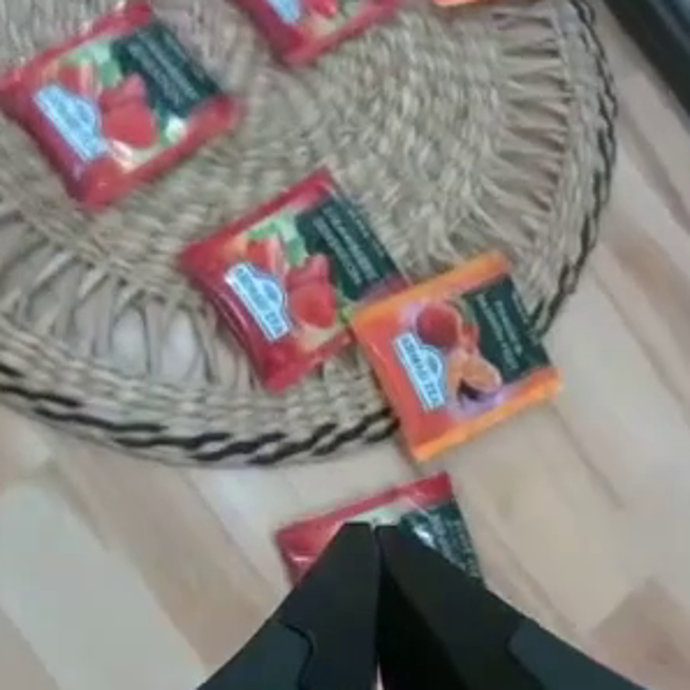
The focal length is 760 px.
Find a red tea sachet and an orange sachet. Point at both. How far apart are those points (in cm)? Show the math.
Red tea sachet: pixel (116, 103), depth ≈ 29.8 cm
Orange sachet: pixel (450, 346), depth ≈ 31.4 cm
Gap across the image ≈ 16.5 cm
Depth gap = 31.4 − 29.8 = 1.6 cm
Distance = √(gap across the image² + depth gap²) = √(16.5² + 1.6²) = 16.6 cm
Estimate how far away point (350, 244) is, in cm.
31.5
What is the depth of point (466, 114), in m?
0.35
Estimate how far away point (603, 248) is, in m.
0.36
